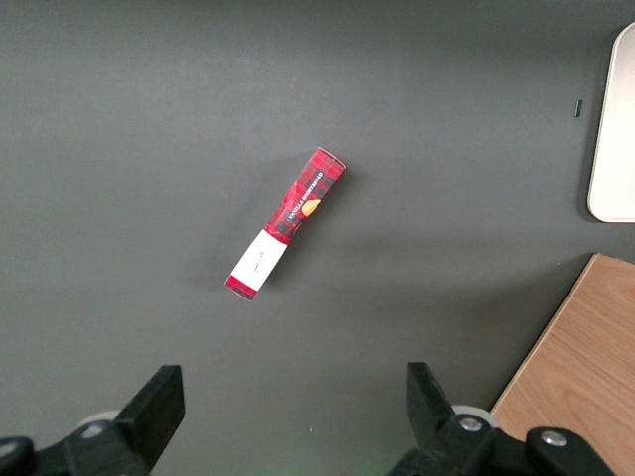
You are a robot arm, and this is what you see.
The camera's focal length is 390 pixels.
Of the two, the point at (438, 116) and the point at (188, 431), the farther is the point at (188, 431).
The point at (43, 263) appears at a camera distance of 22 inches.
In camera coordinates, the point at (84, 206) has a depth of 21 inches.
